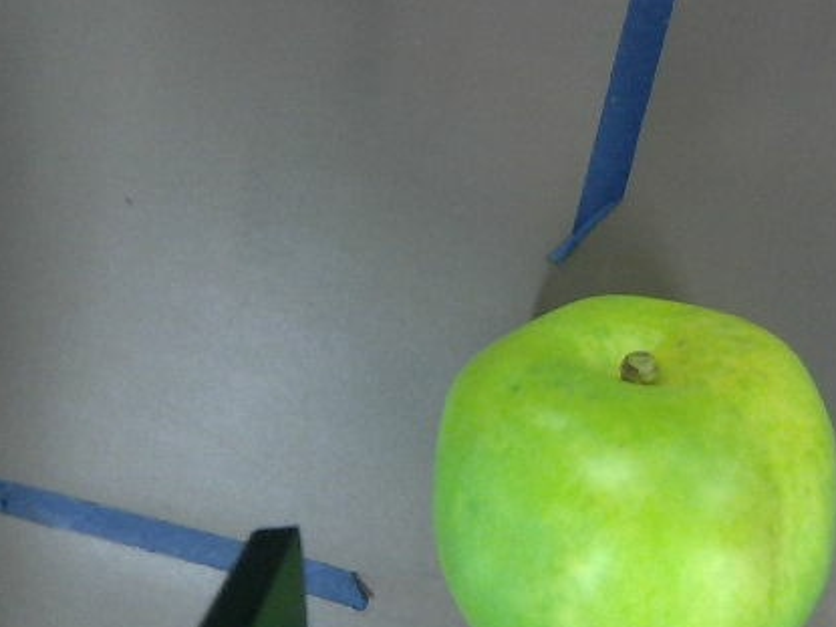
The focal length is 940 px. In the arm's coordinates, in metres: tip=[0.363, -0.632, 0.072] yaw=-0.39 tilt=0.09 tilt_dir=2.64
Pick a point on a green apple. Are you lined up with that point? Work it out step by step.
Green apple: at (637, 507)
Going straight down, the gripper lands at: (582, 540)
Error right in the picture ≈ 0.009 m
Error up in the picture ≈ 0.006 m
Picture right, in the arm's axes = (cos(yaw), sin(yaw)) = (cos(-0.39), sin(-0.39)) = (0.925, -0.380)
Picture up, in the arm's axes = (-sin(yaw), cos(yaw)) = (0.380, 0.925)
Move = error right × picture right + error up × picture up = 0.009 × (0.925, -0.380) + 0.006 × (0.380, 0.925) = (0.011, 0.002) m
Goal = tip + move = (0.363, -0.632) + (0.011, 0.002) = (0.374, -0.630) m
Length of the move = √(0.011² + 0.002²) = 0.011 m
Lined up (within 0.02 m)? 0.011 < 0.02, so yes
